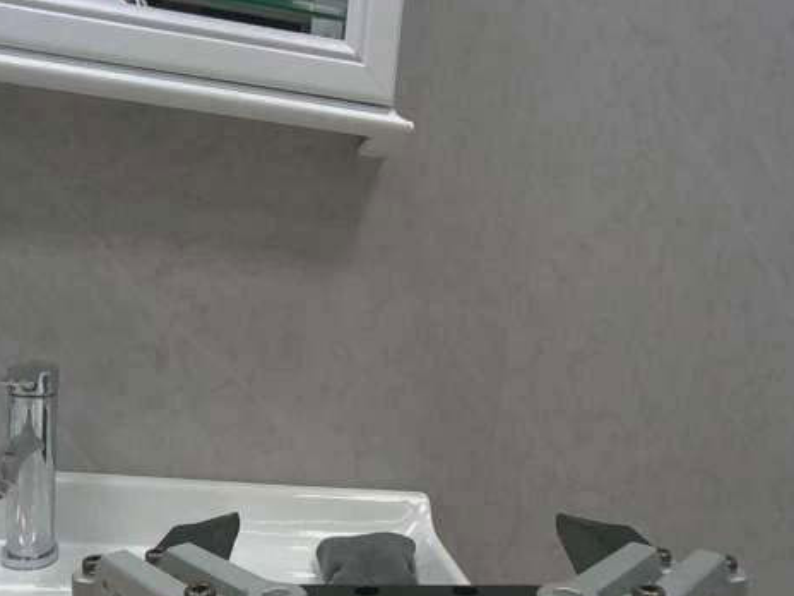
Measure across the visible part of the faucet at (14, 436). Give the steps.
Physical span ~ 19.4 cm
Edge pixels: (14, 365), (14, 567)
Span in pixels = 567 - 365 = 202 px
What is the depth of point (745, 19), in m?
0.775
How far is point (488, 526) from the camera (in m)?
0.803
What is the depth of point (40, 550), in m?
0.633
